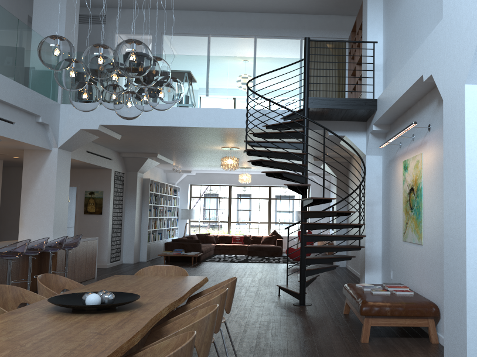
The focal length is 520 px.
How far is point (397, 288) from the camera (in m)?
6.873
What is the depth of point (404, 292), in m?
6.547
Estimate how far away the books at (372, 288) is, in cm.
684.4
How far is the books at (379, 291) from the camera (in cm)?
658.1
